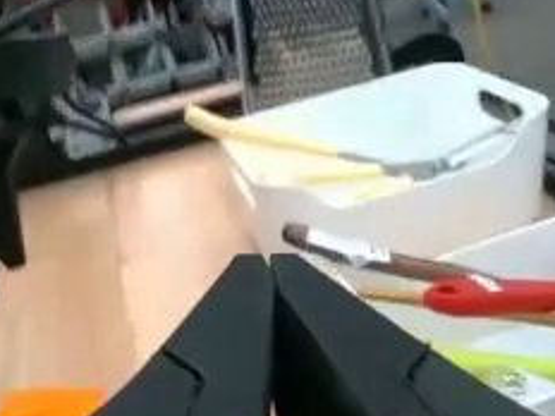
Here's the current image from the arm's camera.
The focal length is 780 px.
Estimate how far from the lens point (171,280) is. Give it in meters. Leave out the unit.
0.550

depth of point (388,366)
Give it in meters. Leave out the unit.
0.073

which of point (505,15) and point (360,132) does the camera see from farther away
point (505,15)

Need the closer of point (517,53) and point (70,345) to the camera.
point (70,345)

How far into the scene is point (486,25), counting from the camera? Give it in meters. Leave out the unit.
4.232

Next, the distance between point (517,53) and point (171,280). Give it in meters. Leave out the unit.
3.457

